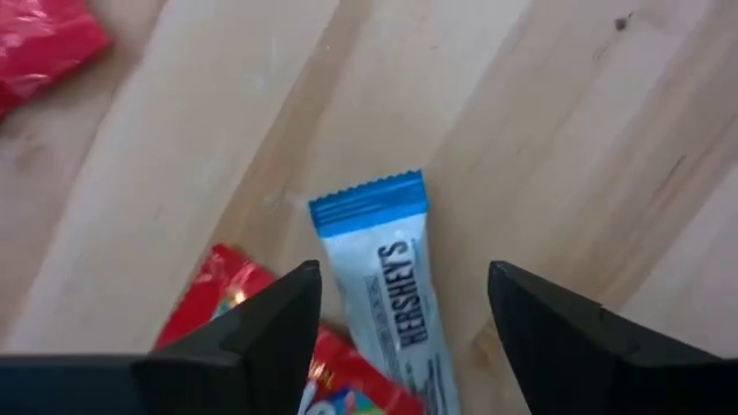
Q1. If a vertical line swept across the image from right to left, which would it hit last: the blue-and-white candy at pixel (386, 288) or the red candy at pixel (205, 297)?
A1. The red candy.

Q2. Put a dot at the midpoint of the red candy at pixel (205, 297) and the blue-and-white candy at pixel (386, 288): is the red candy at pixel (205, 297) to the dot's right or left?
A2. Left.

